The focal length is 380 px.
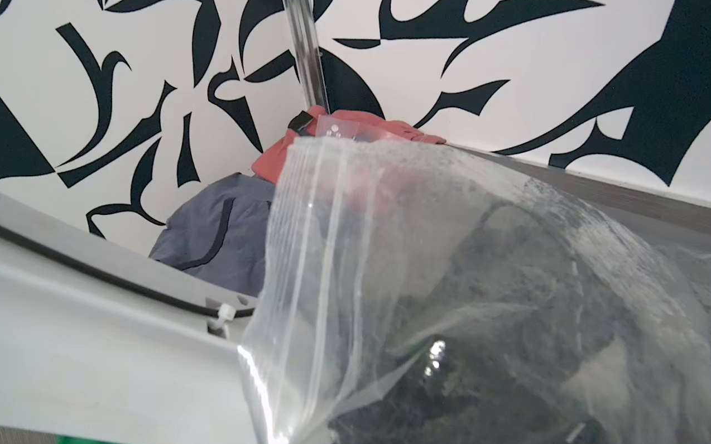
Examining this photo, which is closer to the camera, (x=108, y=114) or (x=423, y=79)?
(x=108, y=114)

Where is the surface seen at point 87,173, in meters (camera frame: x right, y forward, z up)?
(-0.394, 0.496, 0.068)

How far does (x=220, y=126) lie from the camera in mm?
628

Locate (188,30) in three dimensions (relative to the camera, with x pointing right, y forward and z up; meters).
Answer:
(-0.250, 0.546, 0.264)

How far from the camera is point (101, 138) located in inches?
19.57

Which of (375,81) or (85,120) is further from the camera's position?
(375,81)

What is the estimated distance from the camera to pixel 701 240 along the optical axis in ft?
1.367

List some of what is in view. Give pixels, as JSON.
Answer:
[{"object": "vacuum bag", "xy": [458, 272]}]

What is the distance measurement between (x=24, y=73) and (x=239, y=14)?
316mm

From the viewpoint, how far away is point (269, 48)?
655 mm

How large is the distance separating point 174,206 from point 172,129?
0.122 meters

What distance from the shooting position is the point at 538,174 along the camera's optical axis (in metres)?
0.528

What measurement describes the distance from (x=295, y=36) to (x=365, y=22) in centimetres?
13.5

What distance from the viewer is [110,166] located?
1.693 feet

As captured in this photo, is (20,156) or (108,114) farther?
(108,114)

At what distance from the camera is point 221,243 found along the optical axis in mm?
494

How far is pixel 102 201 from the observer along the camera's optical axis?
1.715 feet

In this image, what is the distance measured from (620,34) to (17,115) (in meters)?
0.687
